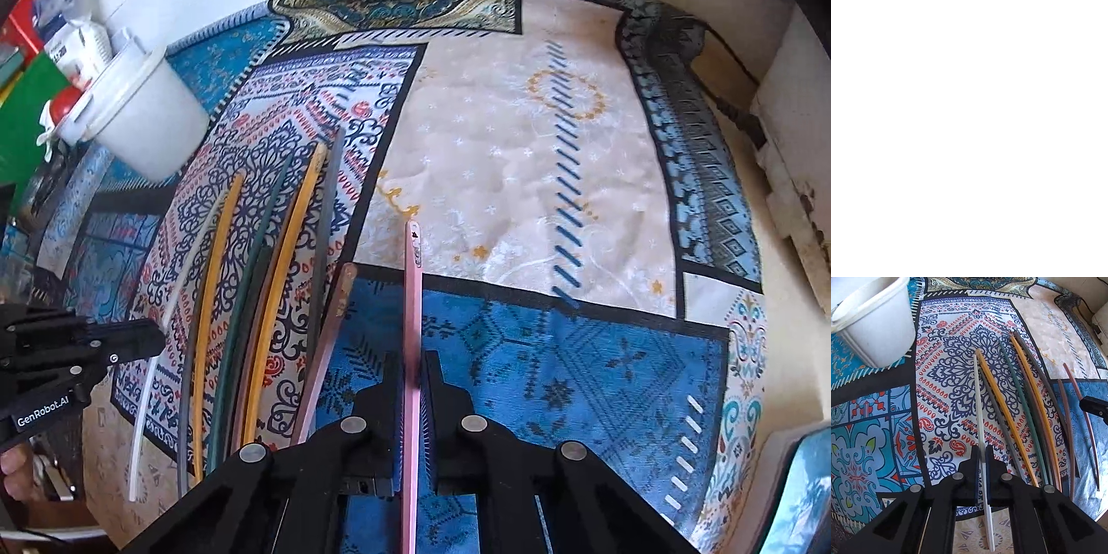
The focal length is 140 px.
Give me the direct distance from the white chopstick at [979, 405] to point [1032, 448].
A: 5.2 cm
B: 7.6 cm
B
What is the Euclidean distance between point [963, 489] and point [984, 363]?
A: 7.6 cm
B: 12.9 cm
B
Camera distance of the patterned cloth at [878, 414]?
A: 7.0 cm
B: 12.9 cm
C: 23.9 cm
D: 3.8 cm
B
